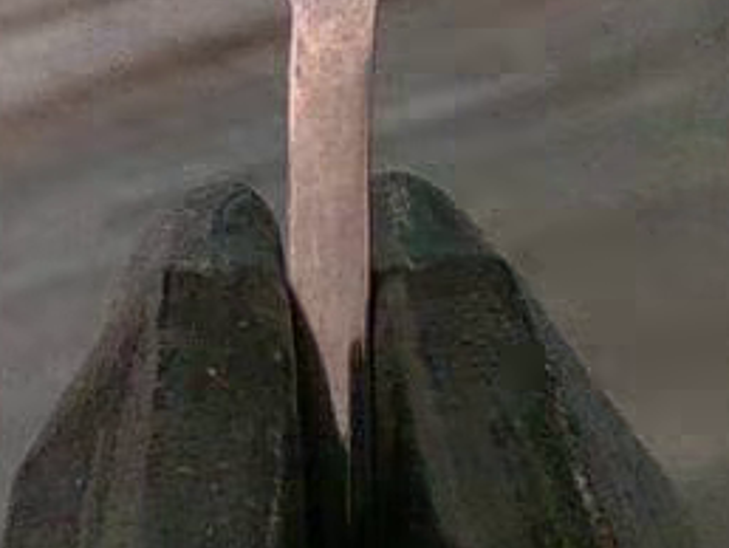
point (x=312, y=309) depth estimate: 8.3 cm
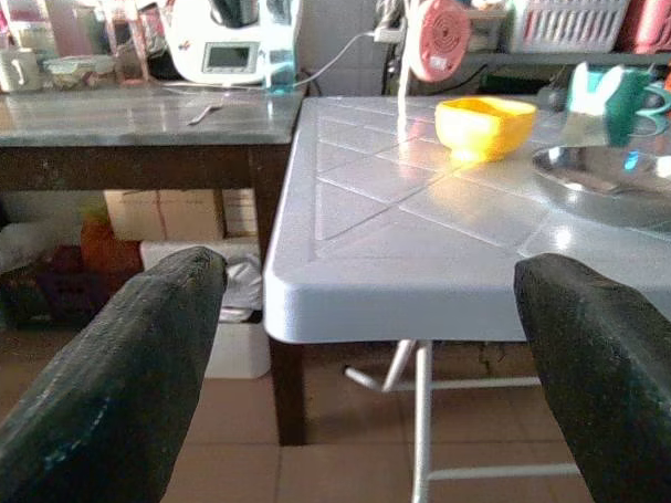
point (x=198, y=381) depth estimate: 8.8 cm
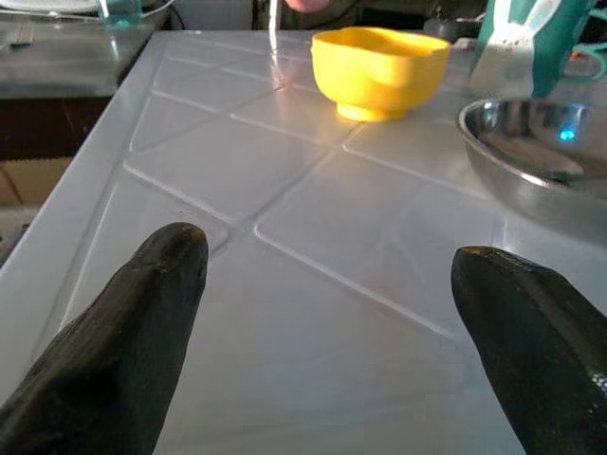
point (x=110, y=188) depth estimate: 20.9 cm
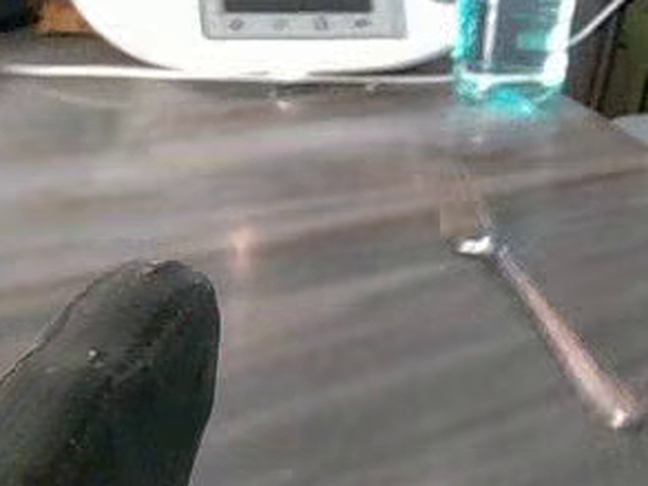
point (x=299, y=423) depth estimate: 26.1 cm
